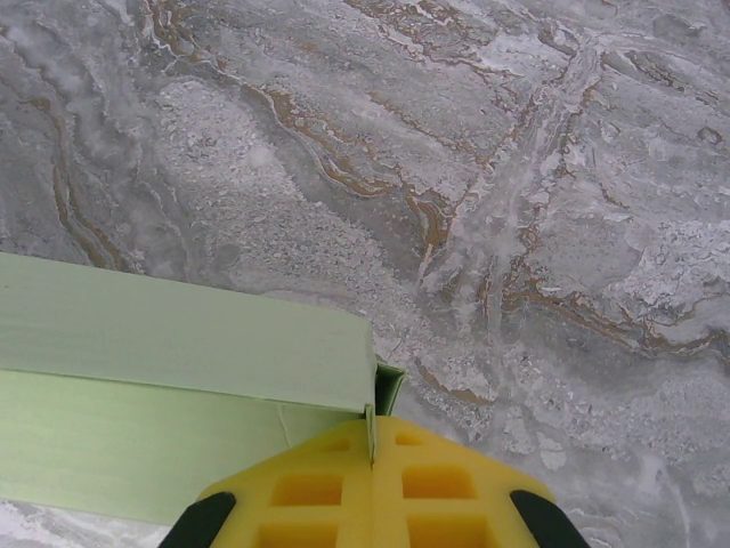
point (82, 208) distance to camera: 8.3 inches.
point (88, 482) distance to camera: 4.6 inches.
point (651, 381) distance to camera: 8.3 inches.
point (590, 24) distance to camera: 10.8 inches.
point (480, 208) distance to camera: 9.0 inches.
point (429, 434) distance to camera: 3.2 inches.
